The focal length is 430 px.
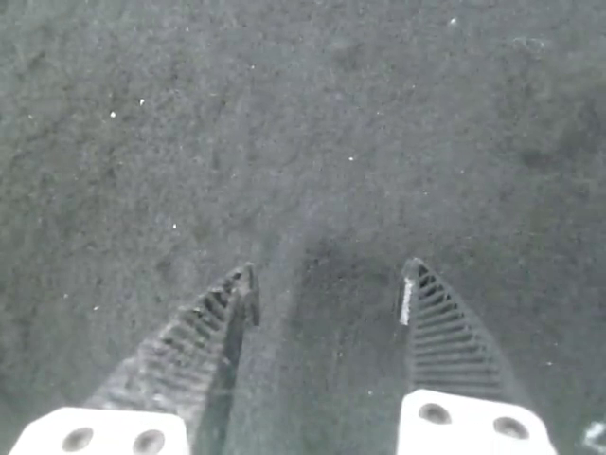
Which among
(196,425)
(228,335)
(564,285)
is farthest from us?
(564,285)

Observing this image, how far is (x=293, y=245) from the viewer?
147mm

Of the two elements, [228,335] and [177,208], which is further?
[177,208]

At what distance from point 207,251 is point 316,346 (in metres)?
0.049

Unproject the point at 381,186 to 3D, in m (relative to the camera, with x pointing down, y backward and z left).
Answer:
(-0.012, -0.145, -0.028)

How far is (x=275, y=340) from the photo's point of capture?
14.6cm

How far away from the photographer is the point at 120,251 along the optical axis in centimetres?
15.0

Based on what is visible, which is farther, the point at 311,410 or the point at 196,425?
the point at 311,410

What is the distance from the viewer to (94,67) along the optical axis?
0.499ft

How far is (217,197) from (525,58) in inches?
4.47

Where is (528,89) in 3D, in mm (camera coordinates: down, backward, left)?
(-44, -144, -77)

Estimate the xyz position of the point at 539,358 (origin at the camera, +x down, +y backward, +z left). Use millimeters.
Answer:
(45, -141, -79)

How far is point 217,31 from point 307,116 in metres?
0.043

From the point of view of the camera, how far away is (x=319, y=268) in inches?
5.74

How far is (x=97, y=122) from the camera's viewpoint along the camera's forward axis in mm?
151

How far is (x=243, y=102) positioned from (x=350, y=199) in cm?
5.0

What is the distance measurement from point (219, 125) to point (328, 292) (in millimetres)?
69

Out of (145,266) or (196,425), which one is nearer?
(196,425)

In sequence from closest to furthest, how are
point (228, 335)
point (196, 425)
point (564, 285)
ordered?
point (196, 425) → point (228, 335) → point (564, 285)

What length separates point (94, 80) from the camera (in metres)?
0.152

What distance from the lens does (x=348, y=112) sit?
0.147 metres

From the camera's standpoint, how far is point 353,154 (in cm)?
14.6

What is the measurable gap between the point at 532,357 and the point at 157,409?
0.121 meters
